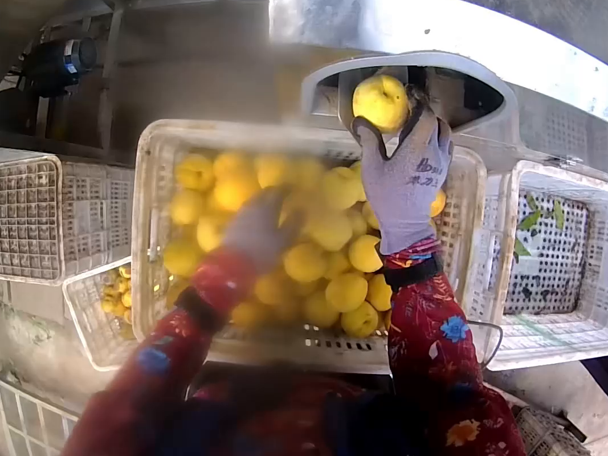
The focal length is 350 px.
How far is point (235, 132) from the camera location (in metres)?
0.481

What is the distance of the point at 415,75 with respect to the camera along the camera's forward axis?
343 mm

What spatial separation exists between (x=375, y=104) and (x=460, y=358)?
274 millimetres

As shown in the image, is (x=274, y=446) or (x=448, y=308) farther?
(x=448, y=308)

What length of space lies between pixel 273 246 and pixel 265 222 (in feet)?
0.105

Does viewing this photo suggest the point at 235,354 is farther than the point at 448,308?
Yes

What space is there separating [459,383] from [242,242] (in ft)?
0.969

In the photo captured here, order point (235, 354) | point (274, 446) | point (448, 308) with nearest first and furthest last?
1. point (274, 446)
2. point (448, 308)
3. point (235, 354)

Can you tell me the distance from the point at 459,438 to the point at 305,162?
1.445 ft

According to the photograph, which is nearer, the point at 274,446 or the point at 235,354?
the point at 274,446

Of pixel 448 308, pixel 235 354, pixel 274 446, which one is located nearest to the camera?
pixel 274 446

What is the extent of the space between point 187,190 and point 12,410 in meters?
2.413

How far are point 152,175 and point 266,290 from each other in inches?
10.54

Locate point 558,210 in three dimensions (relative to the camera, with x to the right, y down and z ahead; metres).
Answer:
(0.727, -0.058, 0.802)

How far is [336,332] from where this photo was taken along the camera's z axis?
634 millimetres

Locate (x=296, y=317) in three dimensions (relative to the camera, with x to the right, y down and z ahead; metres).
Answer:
(-0.011, 0.164, 0.627)

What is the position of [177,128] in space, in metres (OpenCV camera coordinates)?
(-0.180, -0.146, 0.469)

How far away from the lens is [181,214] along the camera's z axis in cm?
57.8

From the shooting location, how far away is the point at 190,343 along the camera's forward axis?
0.348 m

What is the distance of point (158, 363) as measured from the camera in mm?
329

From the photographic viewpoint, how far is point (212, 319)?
377 millimetres

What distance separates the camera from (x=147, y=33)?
44.21 inches

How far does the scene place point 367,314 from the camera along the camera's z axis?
0.588 meters
